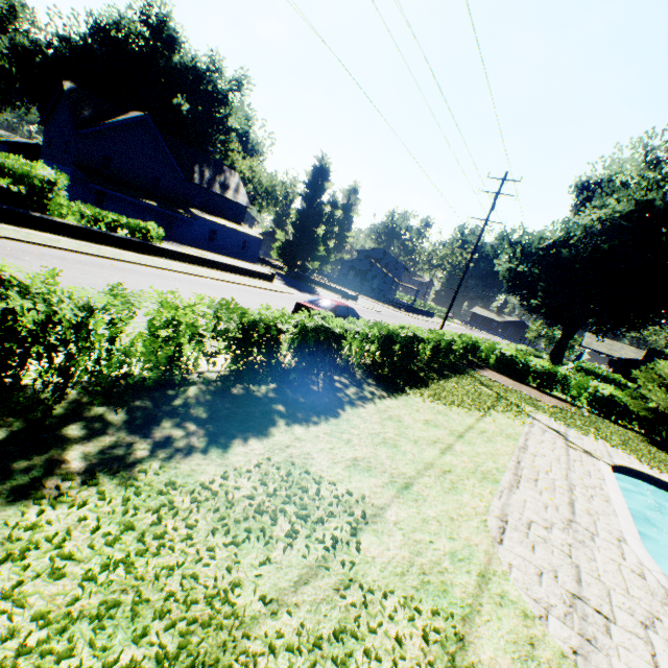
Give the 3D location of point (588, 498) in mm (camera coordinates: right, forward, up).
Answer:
(6224, 8180, -4026)

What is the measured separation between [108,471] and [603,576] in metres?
7.57

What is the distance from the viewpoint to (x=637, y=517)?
12352mm

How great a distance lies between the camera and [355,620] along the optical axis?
331 centimetres

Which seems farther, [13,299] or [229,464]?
[229,464]

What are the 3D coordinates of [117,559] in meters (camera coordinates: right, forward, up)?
(-2.02, 3.12, -2.11)

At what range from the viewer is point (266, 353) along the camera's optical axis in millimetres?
7266

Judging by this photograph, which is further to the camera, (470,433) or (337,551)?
(470,433)

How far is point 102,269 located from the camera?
13.4 meters

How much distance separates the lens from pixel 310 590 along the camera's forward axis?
11.4ft

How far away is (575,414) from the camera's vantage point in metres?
18.3

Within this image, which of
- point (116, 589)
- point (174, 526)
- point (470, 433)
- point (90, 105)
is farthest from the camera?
point (90, 105)

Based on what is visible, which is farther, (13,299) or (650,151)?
(650,151)

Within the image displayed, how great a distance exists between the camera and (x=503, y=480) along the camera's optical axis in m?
7.52

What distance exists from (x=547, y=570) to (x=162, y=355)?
679 centimetres

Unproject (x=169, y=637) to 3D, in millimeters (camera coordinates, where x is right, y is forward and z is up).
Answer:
(-1326, 2693, -2445)

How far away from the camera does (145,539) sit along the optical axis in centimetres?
340

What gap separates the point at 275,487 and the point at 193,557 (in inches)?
58.8

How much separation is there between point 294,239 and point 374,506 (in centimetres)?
4298

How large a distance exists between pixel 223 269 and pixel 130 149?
69.9ft

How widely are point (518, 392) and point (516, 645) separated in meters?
17.1

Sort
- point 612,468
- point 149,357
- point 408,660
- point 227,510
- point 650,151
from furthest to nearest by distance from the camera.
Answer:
1. point 650,151
2. point 612,468
3. point 149,357
4. point 227,510
5. point 408,660

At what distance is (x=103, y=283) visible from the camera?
11617 millimetres
